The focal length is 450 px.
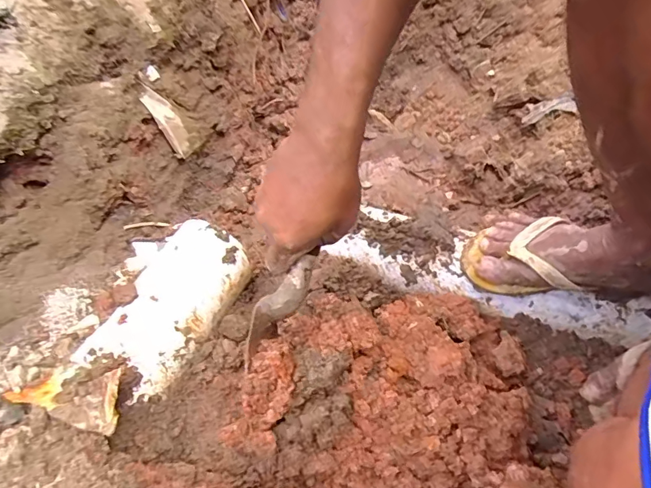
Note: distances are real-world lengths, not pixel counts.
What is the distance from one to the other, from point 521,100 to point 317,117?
58.9 centimetres

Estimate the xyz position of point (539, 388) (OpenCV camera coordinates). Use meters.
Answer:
(0.261, 0.176, 0.555)

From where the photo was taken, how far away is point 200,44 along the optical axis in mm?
648

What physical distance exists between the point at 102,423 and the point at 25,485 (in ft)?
0.215

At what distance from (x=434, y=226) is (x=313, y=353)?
264 millimetres

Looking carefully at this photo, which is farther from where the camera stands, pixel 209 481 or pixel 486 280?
pixel 486 280

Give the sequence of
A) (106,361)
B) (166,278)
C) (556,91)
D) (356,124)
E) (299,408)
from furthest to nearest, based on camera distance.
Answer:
(556,91)
(166,278)
(106,361)
(299,408)
(356,124)

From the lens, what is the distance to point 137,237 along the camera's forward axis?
24.13 inches

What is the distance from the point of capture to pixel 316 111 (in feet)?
1.084

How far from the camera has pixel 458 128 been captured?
33.48 inches

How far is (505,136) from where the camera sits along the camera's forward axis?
0.775 meters

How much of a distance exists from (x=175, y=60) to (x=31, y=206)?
27.7 cm

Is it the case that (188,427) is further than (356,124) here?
Yes

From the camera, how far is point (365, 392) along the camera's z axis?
0.441m

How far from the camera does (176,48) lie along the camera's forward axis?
24.57 inches

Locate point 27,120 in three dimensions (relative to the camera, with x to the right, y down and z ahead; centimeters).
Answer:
(-30.6, -12.7, 46.6)

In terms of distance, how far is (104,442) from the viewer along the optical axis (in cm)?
38.2

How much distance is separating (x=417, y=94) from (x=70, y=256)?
0.694 meters

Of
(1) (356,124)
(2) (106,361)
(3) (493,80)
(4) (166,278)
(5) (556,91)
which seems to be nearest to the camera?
(1) (356,124)

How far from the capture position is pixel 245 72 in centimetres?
76.4

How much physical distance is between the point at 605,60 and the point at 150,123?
539mm

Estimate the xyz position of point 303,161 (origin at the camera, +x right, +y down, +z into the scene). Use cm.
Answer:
(-1.7, -6.3, 34.5)

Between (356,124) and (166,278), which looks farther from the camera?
(166,278)
